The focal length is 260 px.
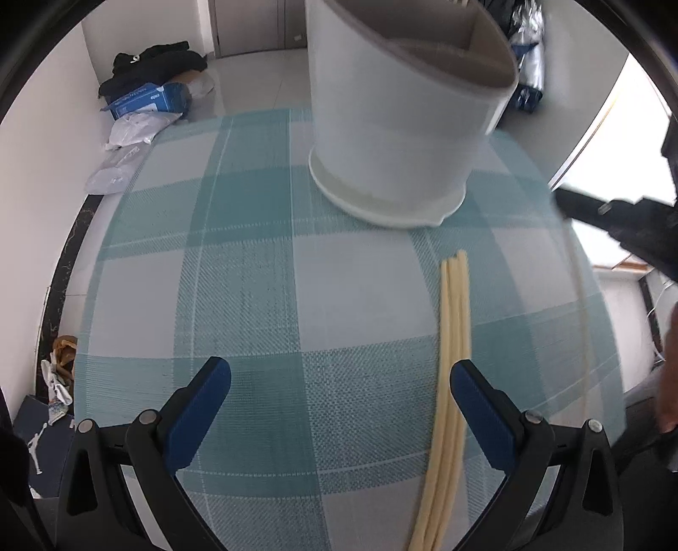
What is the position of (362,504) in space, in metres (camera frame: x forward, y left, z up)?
(0.093, -0.012, -0.103)

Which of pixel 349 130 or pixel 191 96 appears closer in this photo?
pixel 349 130

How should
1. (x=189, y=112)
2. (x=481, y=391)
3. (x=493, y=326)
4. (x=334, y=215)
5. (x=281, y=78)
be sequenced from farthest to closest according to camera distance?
(x=281, y=78) > (x=189, y=112) > (x=334, y=215) > (x=493, y=326) > (x=481, y=391)

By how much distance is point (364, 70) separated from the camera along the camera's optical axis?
7.3cm

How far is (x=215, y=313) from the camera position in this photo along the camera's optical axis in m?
0.130

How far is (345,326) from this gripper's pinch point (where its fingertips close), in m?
0.016

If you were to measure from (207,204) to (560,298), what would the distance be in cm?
27.6

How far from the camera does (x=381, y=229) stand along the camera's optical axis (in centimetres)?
16.1

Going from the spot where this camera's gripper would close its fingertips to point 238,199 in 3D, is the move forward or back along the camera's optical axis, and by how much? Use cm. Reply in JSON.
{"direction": "forward", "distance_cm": 3.4}

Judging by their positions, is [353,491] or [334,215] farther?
[334,215]

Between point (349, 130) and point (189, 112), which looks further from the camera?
point (189, 112)

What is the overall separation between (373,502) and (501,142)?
36.7 centimetres

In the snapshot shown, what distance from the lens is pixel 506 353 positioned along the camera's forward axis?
0.426 feet

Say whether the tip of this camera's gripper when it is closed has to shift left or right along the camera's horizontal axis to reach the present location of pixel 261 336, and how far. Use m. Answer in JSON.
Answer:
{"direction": "left", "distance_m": 0.038}

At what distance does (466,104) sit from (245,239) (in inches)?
5.48

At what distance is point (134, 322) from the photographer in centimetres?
12.1

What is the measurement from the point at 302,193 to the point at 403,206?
7.1 centimetres

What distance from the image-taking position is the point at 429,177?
0.121m

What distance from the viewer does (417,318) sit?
137 mm

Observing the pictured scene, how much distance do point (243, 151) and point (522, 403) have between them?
0.902 feet

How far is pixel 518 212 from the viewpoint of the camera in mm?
184

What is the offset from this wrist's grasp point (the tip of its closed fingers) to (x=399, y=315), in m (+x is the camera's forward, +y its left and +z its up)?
(0.007, -0.033, 0.020)

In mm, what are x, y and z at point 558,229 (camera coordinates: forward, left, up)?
(182, -216, 58)

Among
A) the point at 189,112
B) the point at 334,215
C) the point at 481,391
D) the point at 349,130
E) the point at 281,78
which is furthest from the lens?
the point at 281,78

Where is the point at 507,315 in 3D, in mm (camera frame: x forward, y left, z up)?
(141, -108, -17)

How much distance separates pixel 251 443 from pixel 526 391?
157mm

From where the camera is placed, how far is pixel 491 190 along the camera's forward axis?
0.192 m
